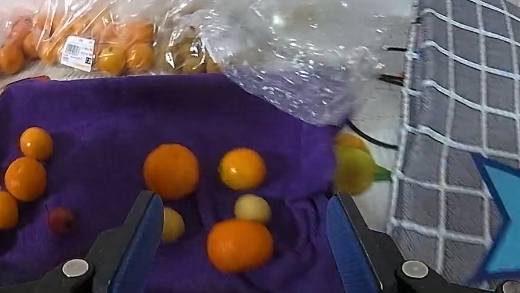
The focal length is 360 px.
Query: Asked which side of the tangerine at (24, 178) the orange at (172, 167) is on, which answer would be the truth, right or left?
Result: Right.
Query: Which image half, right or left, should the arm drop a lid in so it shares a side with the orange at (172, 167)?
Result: Left.
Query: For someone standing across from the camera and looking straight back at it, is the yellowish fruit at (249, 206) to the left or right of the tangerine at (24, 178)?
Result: Left.
